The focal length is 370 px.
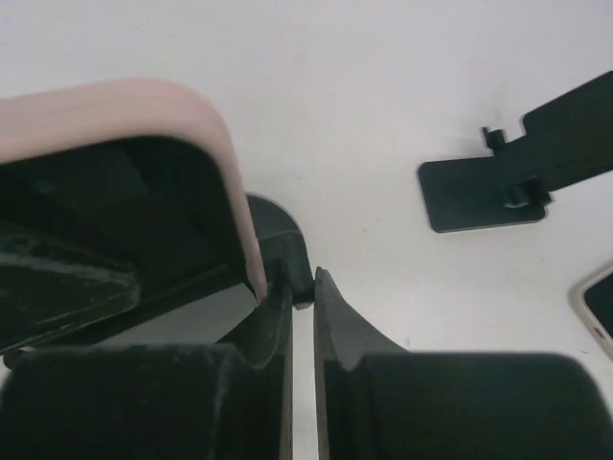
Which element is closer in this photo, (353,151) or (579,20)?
(353,151)

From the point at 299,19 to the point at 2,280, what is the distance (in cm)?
42.1

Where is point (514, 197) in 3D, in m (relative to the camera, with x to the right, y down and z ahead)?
(0.167, -0.030, 0.299)

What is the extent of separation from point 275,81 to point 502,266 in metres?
0.284

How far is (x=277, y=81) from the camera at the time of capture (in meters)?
0.384

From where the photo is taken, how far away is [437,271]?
32.8 cm

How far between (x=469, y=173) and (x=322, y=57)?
19.8cm

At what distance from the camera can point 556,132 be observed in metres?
0.279

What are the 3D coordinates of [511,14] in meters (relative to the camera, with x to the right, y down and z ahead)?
(0.246, -0.265, 0.445)

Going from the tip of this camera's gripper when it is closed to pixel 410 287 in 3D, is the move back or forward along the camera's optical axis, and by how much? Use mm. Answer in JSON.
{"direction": "forward", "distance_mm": 172}

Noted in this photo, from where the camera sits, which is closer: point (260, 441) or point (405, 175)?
point (260, 441)

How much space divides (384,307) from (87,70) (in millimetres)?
368

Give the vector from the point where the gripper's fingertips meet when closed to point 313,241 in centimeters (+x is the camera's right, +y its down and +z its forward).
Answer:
(0.7, -1.2, 18.0)

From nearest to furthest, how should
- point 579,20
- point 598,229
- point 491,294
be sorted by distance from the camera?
1. point 491,294
2. point 598,229
3. point 579,20

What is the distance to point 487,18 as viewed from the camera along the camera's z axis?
1.441 feet

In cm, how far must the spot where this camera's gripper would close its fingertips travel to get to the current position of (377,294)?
18.2

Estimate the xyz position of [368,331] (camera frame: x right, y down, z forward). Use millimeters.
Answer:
(14, 22, 87)

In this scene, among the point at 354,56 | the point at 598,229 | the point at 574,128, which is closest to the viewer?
the point at 574,128

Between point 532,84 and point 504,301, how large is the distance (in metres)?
0.252

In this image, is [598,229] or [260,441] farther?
[598,229]

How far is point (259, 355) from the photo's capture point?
0.072 metres

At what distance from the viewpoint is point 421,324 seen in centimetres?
31.2

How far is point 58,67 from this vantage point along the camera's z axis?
0.369 metres

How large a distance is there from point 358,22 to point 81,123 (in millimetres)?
429

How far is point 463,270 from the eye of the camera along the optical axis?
33.0 cm

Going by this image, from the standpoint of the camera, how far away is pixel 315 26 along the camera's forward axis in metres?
0.414

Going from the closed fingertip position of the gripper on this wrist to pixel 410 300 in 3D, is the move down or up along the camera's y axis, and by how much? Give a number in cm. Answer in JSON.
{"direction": "down", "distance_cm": 3.8}
